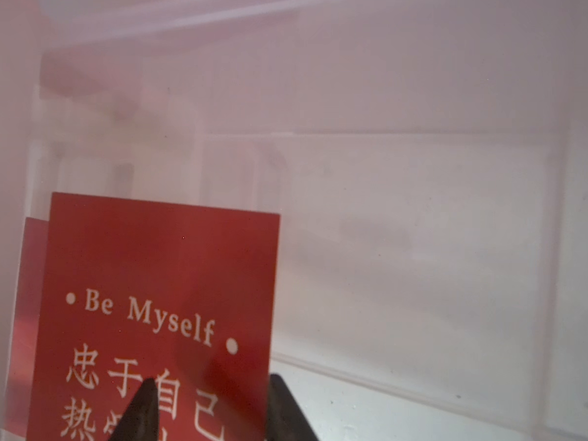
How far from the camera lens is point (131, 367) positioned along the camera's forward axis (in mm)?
90

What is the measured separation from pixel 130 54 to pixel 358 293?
27.2 centimetres

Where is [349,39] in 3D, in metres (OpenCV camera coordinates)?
(0.034, -0.115, 0.237)

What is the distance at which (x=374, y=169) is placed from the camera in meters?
0.232

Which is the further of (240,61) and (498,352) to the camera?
(240,61)

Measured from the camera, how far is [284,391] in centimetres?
8.8

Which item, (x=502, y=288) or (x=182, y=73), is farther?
(x=182, y=73)

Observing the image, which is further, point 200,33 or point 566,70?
point 200,33

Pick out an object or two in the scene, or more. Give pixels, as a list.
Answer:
- red postcard (161, 270)
- clear drawer (421, 245)

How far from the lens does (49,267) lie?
0.300 feet

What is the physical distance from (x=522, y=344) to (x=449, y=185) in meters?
0.087

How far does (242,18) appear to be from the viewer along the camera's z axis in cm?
25.3

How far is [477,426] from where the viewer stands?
8.65 inches

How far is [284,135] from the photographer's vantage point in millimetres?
244

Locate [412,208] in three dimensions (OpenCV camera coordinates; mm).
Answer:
(69, -8, 228)

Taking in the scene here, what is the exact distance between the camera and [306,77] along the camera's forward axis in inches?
9.53

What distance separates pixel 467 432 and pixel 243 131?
0.730 feet

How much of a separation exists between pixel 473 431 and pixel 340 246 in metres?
0.117
